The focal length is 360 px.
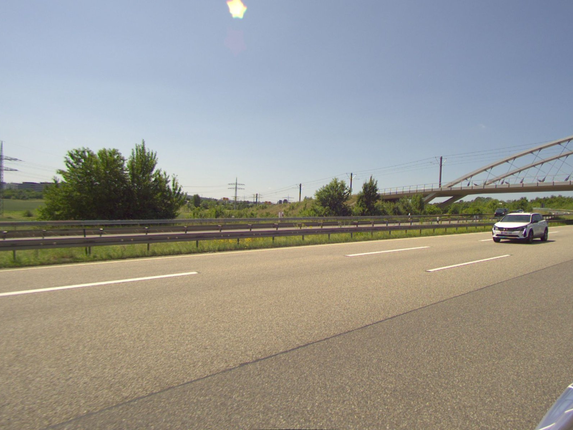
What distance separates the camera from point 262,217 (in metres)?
37.3

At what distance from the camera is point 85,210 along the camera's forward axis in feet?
98.6

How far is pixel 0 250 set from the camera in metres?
10.6

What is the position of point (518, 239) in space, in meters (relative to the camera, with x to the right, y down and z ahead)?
(13.60, 1.40, 20.58)

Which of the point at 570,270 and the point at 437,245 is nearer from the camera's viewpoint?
the point at 570,270

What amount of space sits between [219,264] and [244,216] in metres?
28.5

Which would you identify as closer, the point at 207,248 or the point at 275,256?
the point at 275,256

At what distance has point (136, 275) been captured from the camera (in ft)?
29.2

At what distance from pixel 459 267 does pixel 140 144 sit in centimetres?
2927

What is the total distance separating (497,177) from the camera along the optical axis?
72.5 m

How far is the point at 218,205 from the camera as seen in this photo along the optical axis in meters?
36.8

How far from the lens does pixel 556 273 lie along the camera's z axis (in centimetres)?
876

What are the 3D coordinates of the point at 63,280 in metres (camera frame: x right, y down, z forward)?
(-5.18, 1.47, 8.41)

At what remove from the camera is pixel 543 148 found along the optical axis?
57240 millimetres

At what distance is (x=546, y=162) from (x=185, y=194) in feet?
218

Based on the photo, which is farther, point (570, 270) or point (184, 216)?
point (184, 216)

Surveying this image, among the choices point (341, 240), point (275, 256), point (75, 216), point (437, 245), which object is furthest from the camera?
point (75, 216)

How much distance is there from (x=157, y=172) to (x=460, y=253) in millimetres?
26846

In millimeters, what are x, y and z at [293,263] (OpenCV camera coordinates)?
(231, 1435, 10886)

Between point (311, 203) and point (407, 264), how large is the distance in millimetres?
35642

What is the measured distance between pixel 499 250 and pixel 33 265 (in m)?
16.8

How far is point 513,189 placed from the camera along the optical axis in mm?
65149

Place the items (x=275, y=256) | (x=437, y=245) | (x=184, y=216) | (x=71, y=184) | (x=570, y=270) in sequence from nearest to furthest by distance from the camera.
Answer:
(x=570, y=270)
(x=275, y=256)
(x=437, y=245)
(x=71, y=184)
(x=184, y=216)
